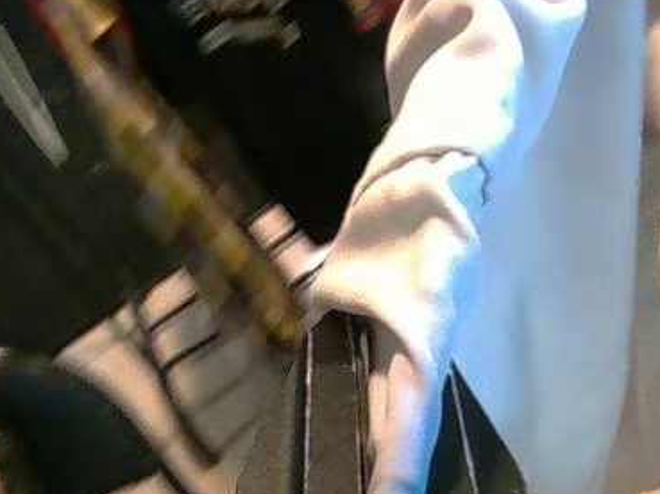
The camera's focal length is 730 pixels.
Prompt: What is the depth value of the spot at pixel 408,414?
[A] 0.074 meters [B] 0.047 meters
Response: A

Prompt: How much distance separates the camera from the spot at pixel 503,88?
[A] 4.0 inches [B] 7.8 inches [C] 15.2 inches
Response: A

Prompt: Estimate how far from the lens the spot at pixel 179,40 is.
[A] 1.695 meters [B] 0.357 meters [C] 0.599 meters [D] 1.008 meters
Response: D

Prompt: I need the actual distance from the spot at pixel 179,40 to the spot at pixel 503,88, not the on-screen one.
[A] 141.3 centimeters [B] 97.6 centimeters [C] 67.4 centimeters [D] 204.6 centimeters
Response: B

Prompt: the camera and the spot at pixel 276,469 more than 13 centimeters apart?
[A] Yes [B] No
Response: B

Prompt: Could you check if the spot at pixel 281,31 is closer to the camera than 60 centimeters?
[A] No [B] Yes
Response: A

